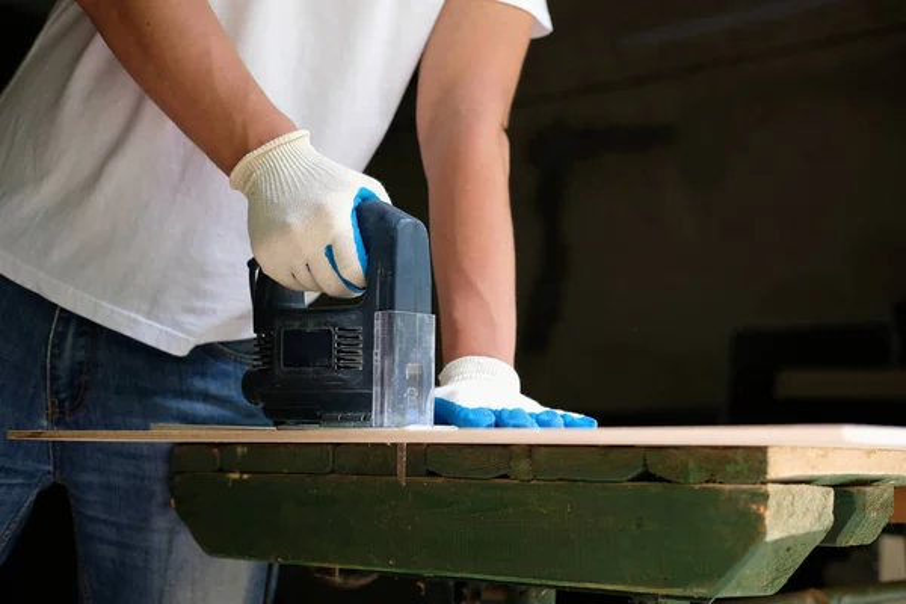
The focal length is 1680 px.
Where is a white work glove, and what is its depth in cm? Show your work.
Location: (305, 216)
Opposite edges: (269, 142), (346, 296)
Span in the image = sqrt((346 - 269)^2 + (296 - 142)^2) = 172 px
True span: about 14.9 cm
Depth = focal length * true span / span in the image = 1680 * 14.9 / 172 = 145.5 cm
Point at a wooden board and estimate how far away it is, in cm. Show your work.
Location: (517, 527)
Opposite edges: (177, 509), (816, 541)
Span in the image = sqrt((816 - 177)^2 + (541 - 509)^2) = 640 px
True span: about 49.2 cm
Depth = focal length * true span / span in the image = 1680 * 49.2 / 640 = 129.2 cm
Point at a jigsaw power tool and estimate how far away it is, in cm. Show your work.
Location: (351, 337)
Opposite edges: (281, 425), (426, 231)
Span in the image = sqrt((426 - 281)^2 + (425 - 231)^2) = 242 px
True span: about 20.7 cm
Depth = focal length * true span / span in the image = 1680 * 20.7 / 242 = 143.7 cm
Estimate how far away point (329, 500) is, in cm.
141.6
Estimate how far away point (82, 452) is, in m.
1.66
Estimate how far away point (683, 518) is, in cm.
122.6
